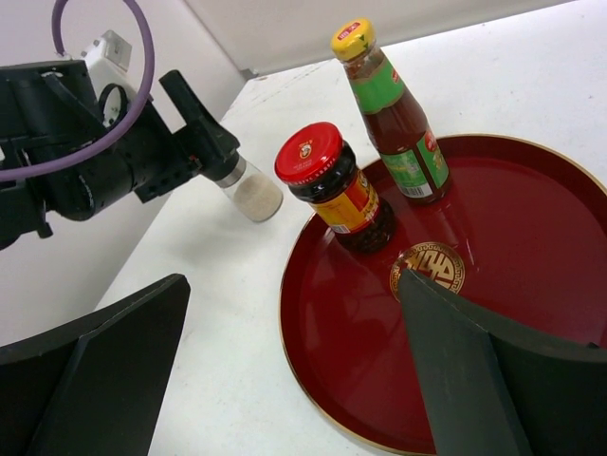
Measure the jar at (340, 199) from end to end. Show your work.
True size ≈ 14.2 cm
Endpoints: (294, 134), (376, 250)
Size in the image = √((376 − 294)² + (250 − 134)²) = 142 px
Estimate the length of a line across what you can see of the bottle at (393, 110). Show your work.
True size ≈ 4.6 cm
Endpoints: (365, 125), (415, 100)
Size in the image = √((415 − 365)² + (125 − 100)²) = 56 px
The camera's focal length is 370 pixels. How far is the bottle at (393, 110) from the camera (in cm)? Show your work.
Depth = focal length × true size / size in the image = 370 × 4.6 / 56 = 30.4 cm
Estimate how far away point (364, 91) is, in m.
0.295
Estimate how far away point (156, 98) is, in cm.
75.8
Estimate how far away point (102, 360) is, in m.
0.086
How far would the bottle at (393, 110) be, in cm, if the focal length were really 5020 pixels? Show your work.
Depth = focal length × true size / size in the image = 5020 × 4.6 / 56 = 412.4 cm
